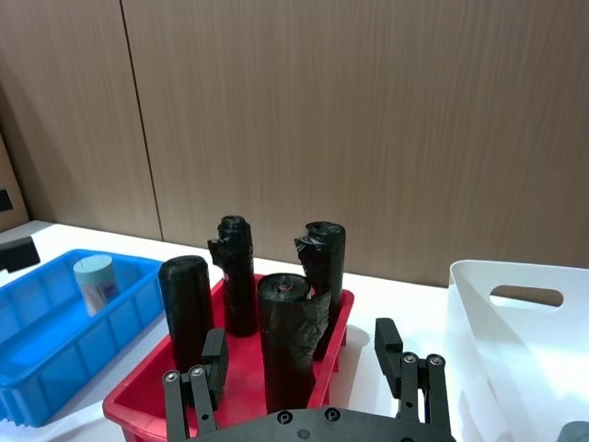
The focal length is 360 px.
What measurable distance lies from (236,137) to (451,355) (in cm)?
45.1

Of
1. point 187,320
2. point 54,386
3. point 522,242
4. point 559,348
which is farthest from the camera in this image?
point 522,242

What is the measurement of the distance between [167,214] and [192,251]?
0.305ft

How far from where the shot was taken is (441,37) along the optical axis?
17.93 inches

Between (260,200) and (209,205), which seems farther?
(209,205)

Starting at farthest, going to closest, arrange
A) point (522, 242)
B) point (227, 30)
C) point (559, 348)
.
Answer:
1. point (227, 30)
2. point (522, 242)
3. point (559, 348)

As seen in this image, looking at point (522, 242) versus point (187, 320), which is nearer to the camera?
point (187, 320)

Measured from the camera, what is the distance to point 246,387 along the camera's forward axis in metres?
0.402

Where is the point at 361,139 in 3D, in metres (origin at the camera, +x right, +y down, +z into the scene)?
(0.102, -0.123, 0.541)

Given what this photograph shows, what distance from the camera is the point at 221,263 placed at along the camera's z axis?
43.9cm

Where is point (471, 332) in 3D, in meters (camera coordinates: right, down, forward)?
(0.152, 0.095, 0.306)

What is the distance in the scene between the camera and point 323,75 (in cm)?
52.5

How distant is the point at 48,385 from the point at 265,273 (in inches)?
13.78

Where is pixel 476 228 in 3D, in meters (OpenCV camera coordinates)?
(0.268, 0.011, 0.528)

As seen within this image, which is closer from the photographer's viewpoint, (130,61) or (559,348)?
(559,348)

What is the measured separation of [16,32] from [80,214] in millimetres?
371

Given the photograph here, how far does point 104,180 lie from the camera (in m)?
0.756

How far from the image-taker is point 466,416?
31.8 centimetres

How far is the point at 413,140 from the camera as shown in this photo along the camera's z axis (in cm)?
51.4

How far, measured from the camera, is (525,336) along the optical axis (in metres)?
0.439

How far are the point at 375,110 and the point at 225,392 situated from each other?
0.416 meters

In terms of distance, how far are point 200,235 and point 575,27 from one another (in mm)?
642

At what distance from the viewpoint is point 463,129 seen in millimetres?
486
